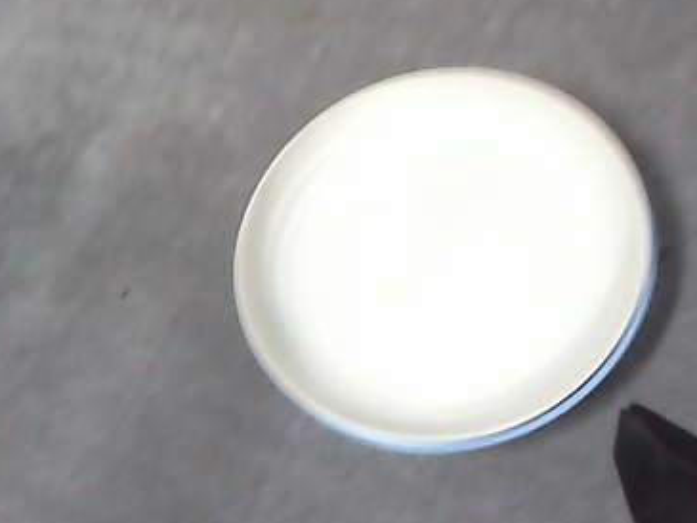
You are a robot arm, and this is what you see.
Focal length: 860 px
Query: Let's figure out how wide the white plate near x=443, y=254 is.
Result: About 8.3 inches across.
